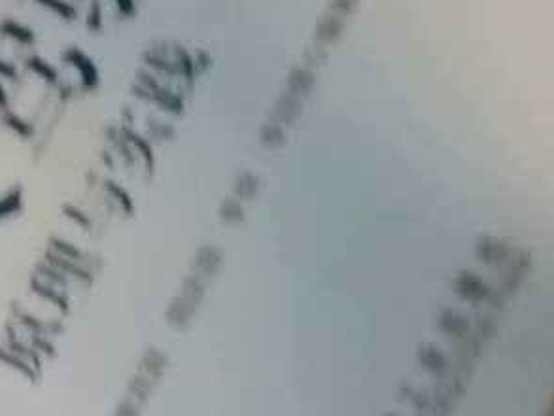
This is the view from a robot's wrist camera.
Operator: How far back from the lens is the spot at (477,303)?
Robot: 14.1 cm
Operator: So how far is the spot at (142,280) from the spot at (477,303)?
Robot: 4.6 cm
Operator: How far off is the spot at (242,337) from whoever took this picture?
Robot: 15.1 cm
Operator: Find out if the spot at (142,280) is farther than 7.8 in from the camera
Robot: no
